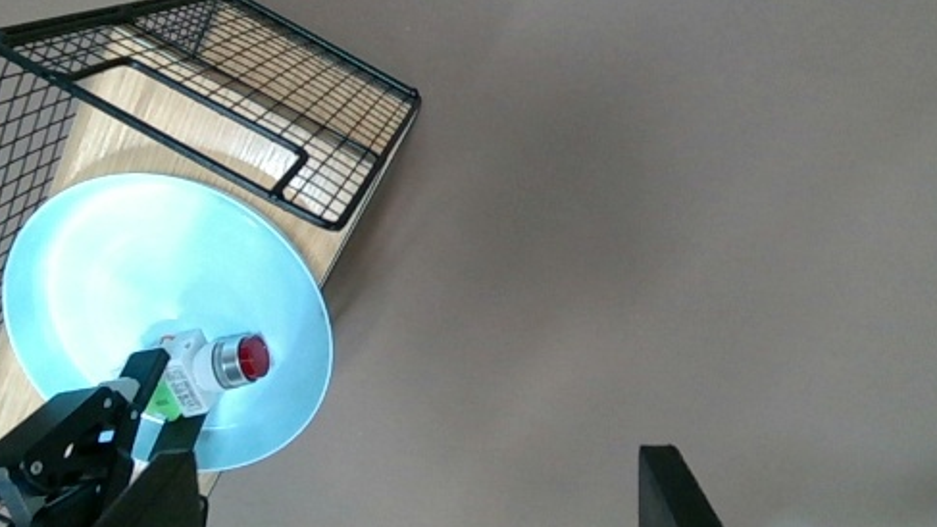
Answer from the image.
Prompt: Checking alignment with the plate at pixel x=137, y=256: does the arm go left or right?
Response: With the gripper as reference, the plate at pixel x=137, y=256 sits to the left.

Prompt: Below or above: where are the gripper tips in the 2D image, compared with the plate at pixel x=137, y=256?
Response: The gripper tips appear below the plate at pixel x=137, y=256 in the 2D image.

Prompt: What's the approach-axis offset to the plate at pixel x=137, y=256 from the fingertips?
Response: Projected onto the approach axis, the distance from the fingertips to the plate at pixel x=137, y=256 comes to 241 millimeters.

